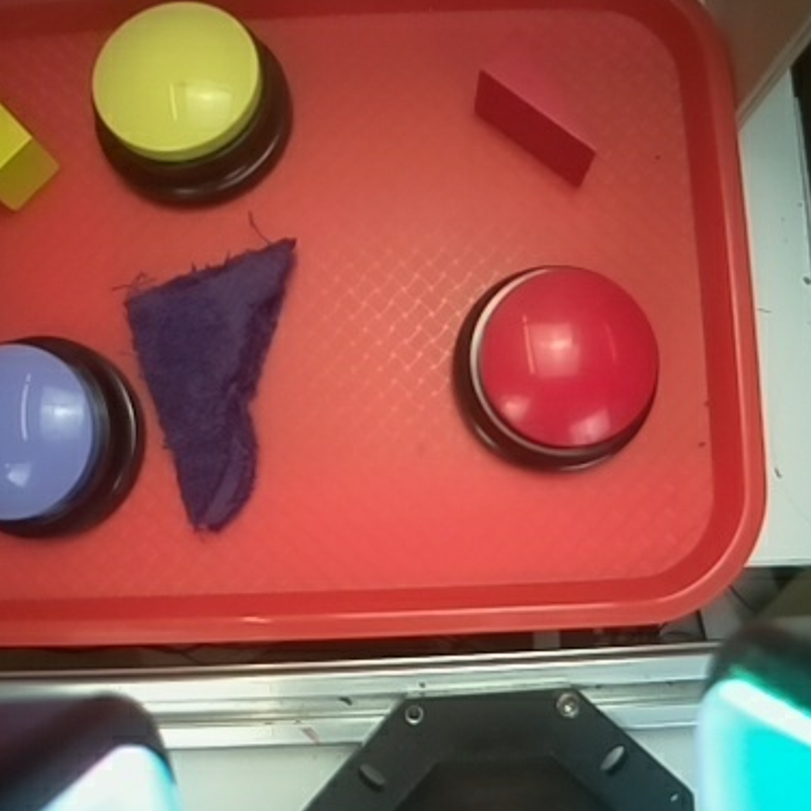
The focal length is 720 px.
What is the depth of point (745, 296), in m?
0.311
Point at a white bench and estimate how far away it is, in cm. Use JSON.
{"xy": [786, 283], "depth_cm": 32.8}
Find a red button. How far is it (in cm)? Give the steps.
Pixel: (564, 363)
Edge pixels: (564, 268), (564, 462)
Apparent size = 462 - 268 = 194 px
True size ≈ 7.9 cm
Depth = focal length * true size / apparent size = 720 * 7.9 / 194 = 29.3 cm
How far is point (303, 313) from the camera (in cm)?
31.5
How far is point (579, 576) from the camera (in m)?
0.312
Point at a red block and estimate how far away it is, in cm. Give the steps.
Pixel: (535, 126)
Edge pixels: (483, 68), (593, 151)
Apparent size = sqrt((593 - 483)^2 + (151 - 68)^2) = 138 px
True size ≈ 5.8 cm
Depth = focal length * true size / apparent size = 720 * 5.8 / 138 = 30.3 cm
